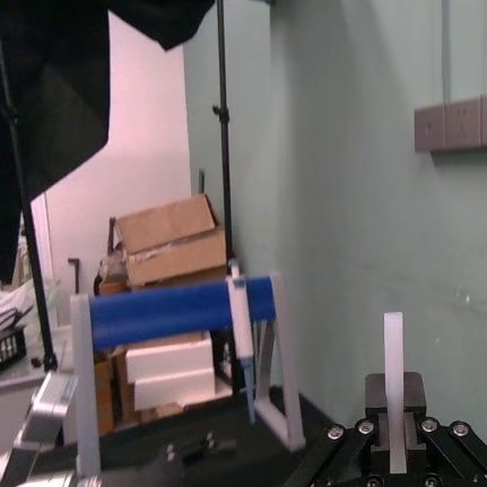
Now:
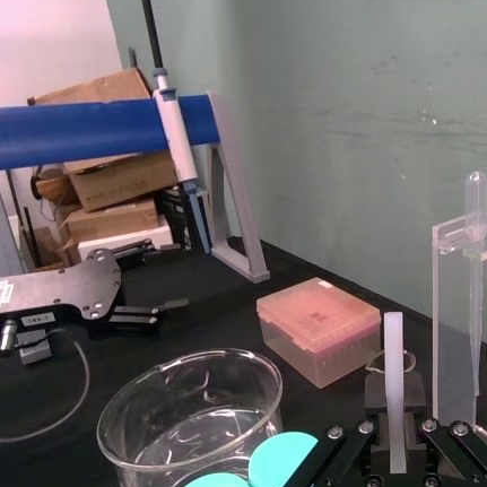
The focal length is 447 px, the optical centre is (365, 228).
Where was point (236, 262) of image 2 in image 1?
[276, 424]
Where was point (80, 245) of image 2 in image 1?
[129, 354]
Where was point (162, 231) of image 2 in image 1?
[204, 344]
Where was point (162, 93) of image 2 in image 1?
[234, 282]
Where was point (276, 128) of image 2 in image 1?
[322, 269]
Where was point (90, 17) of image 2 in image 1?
[172, 142]
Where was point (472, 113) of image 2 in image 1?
out of view
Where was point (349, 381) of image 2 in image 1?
out of view
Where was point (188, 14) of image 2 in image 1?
[256, 156]
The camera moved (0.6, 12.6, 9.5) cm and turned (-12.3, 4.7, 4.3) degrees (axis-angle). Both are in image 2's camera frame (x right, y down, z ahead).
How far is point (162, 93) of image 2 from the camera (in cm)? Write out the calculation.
In image 1: (234, 282)
Lens distortion: small
With the camera's turn undone = (234, 282) rotated by (12.3, -4.7, -4.3) degrees = (195, 197)
Parallax in y = 197 - 93 = 104 px
Pixels from centre = 197 - 228 = -31 px
Depth = (focal length · move down - pixels from centre · move ahead) / parallax = (447 · 12.6 - (-31) · 9.5) / 104 = (5632.2 - (-294.5)) / 104 = 5926.7 / 104 = 57.0 cm
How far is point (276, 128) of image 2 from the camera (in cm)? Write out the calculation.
In image 1: (322, 269)
Lens distortion: small
With the camera's turn undone = (322, 269) rotated by (12.3, -4.7, -4.3) degrees = (284, 177)
Parallax in y = 177 - 128 = 49 px
Pixels from centre = 177 - 228 = -51 px
Depth = (focal length · move down - pixels from centre · move ahead) / parallax = (447 · 12.6 - (-51) · 9.5) / 49 = (5632.2 - (-484.5)) / 49 = 6116.7 / 49 = 124.8 cm
